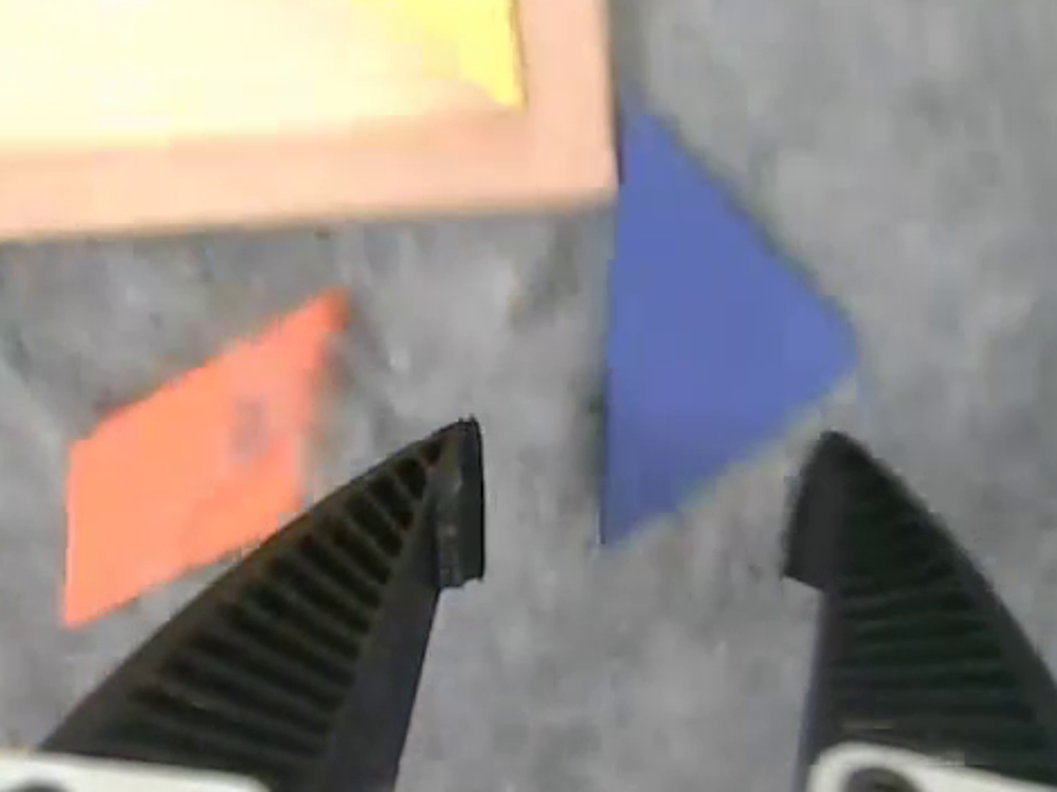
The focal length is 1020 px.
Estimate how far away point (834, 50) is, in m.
0.128
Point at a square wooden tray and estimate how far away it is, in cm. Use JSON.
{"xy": [260, 172], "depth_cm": 13.3}
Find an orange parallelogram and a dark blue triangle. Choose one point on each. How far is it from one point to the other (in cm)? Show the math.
Orange parallelogram: pixel (204, 454), depth ≈ 14.5 cm
Dark blue triangle: pixel (699, 330), depth ≈ 14.3 cm
Difference in the image plane ≈ 7.2 cm
Depth difference = 14.5 - 14.3 = 0.2 cm
Straight-line distance = √(difference in the image plane² + depth difference²) = √(7.2² + 0.2²) = 7.2 cm
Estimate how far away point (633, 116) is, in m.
0.130
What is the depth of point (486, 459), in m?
0.156
